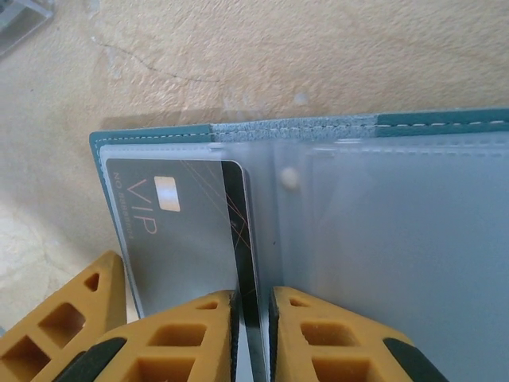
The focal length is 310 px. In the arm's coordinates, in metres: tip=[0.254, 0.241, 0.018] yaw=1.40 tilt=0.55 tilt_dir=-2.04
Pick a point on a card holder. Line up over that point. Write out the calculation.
Card holder: at (429, 239)
Where the gripper would land: (265, 290)
Error right in the picture ≈ 0.042 m
Error up in the picture ≈ 0.029 m
Picture right, in the arm's axes = (cos(yaw), sin(yaw)) = (cos(1.40), sin(1.40)) = (0.170, 0.985)
Picture up, in the arm's axes = (-sin(yaw), cos(yaw)) = (-0.985, 0.170)
Move = error right * picture right + error up * picture up = 0.042 * (0.170, 0.985) + 0.029 * (-0.985, 0.170) = (-0.021, 0.046) m
Target = tip + move = (0.254, 0.241) + (-0.021, 0.046) = (0.233, 0.287) m
Distance to move = sqrt((-0.021)^2 + 0.046^2) = 0.051 m
Lined up before moving (within 0.02 m)? 0.051 >= 0.02, so no
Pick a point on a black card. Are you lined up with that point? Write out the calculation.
Black card: at (175, 231)
Where the gripper would land: (265, 290)
Error right in the picture ≈ -0.030 m
Error up in the picture ≈ 0.016 m
Picture right, in the arm's axes = (cos(yaw), sin(yaw)) = (cos(1.40), sin(1.40)) = (0.170, 0.985)
Picture up, in the arm's axes = (-sin(yaw), cos(yaw)) = (-0.985, 0.170)
Move = error right * picture right + error up * picture up = -0.030 * (0.170, 0.985) + 0.016 * (-0.985, 0.170) = (-0.021, -0.027) m
Target = tip + move = (0.254, 0.241) + (-0.021, -0.027) = (0.233, 0.214) m
Distance to move = sqrt((-0.021)^2 + (-0.027)^2) = 0.034 m
Lined up (within 0.02 m)? 0.034 >= 0.02, so no
